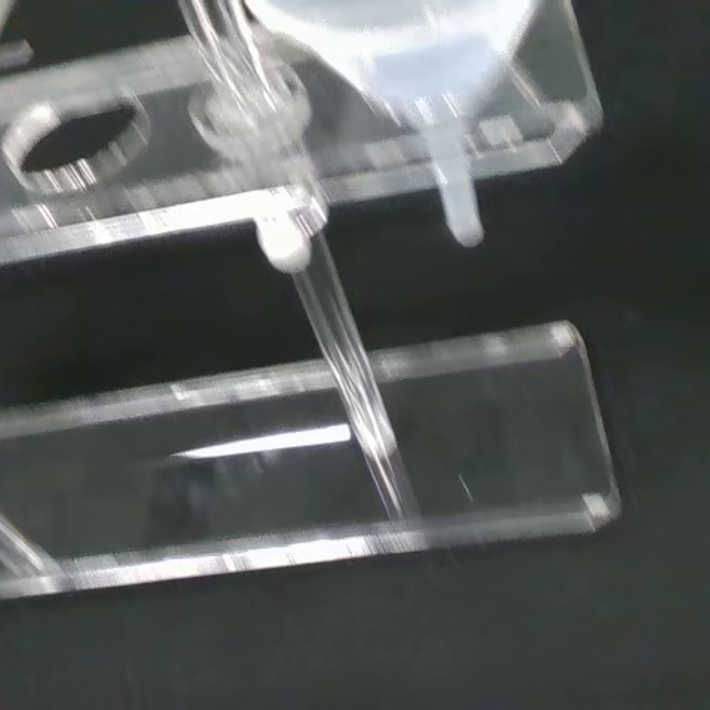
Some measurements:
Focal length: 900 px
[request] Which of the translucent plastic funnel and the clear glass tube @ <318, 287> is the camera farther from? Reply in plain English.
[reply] The clear glass tube lies farther out.
